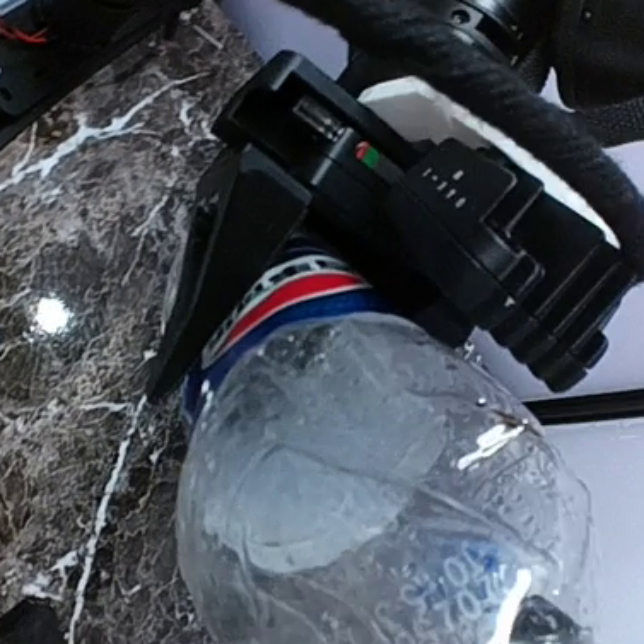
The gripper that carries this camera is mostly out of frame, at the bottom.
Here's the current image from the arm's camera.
<question>how far left-right is the bottle seen at (385, 494) relative to the hand
(Unit: meters)</question>
<answer>0.012 m right.</answer>
<question>End effector frame, image vertical: up or down toward the bottle seen at (385, 494)?
Options: up | down</question>
<answer>up</answer>
